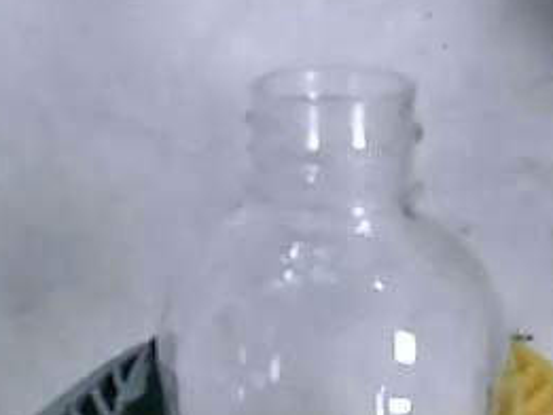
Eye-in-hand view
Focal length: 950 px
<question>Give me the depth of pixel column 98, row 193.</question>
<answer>Pixel column 98, row 193 sits about 155 mm away.</answer>
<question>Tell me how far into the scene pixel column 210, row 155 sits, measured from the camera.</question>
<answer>Pixel column 210, row 155 sits about 156 mm away.</answer>
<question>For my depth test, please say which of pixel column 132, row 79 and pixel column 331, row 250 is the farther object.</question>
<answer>Farther: pixel column 132, row 79</answer>
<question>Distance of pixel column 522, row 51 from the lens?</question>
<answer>It's about 159 mm away.</answer>
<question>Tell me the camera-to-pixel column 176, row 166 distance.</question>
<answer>About 156 mm from the camera.</answer>
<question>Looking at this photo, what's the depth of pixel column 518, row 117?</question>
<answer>I'd estimate 159 mm.</answer>
